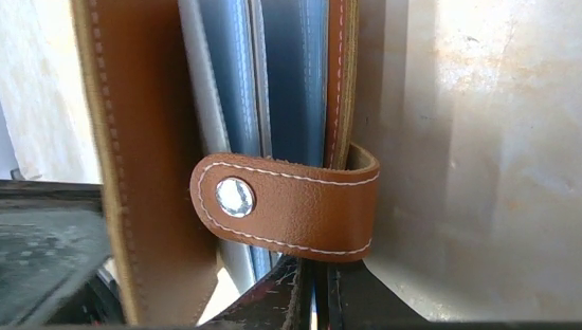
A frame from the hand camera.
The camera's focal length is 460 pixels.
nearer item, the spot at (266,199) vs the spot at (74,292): spot at (266,199)
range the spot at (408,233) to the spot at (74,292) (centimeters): 9.0
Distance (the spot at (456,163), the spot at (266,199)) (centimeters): 4.8
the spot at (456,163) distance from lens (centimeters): 10.9
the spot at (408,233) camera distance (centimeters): 12.7
